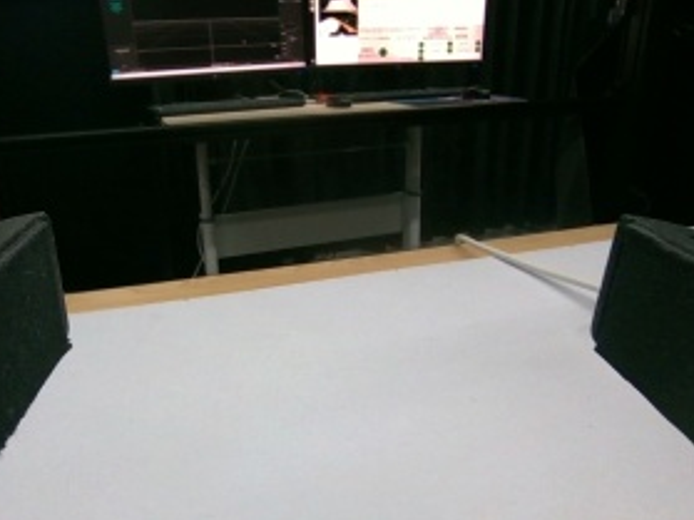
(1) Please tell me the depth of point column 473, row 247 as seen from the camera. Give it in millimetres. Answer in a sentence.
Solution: From where the picture was taken, point column 473, row 247 is about 618 mm away.
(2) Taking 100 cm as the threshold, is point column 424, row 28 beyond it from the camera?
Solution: Yes.
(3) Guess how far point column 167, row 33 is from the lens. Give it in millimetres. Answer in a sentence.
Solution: Along the camera's viewing axis, point column 167, row 33 is 1549 mm out.
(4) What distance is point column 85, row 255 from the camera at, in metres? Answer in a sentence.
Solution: Looking through the camera, point column 85, row 255 is about 1.897 m away.
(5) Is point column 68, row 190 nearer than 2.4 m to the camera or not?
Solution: Yes.
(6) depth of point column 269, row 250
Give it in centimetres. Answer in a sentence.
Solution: From where the picture was taken, point column 269, row 250 is about 197.4 cm away.
